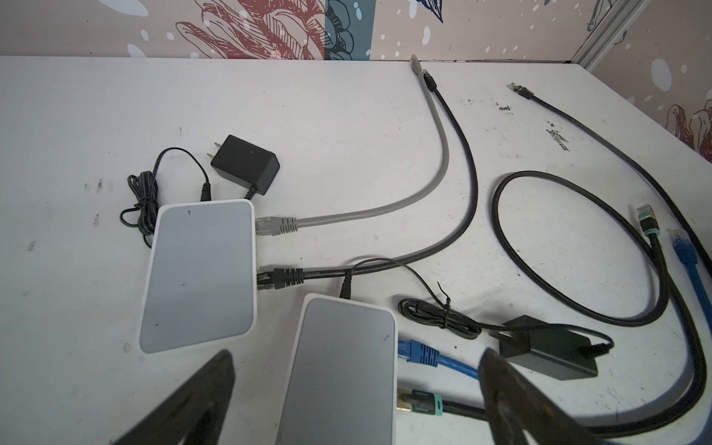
The camera is separated from point (218, 302) by 16.7 centimeters.
Of the two, point (205, 428) and point (622, 109), the farther is point (622, 109).
The distance between the lens and point (261, 104) is 32.3 centimeters.
From the look of it, point (573, 377) is 18.1 centimeters from the camera.
In this image, the depth of point (507, 254) is roughly 25.7 centimeters.
In the real scene, point (295, 212) and point (507, 254) are separated by 21.9 centimeters, point to point.
The direct distance between point (218, 302) and point (205, 428) works out to 9.7 centimeters.
The camera is separated from point (295, 212) by 24.3 centimeters.
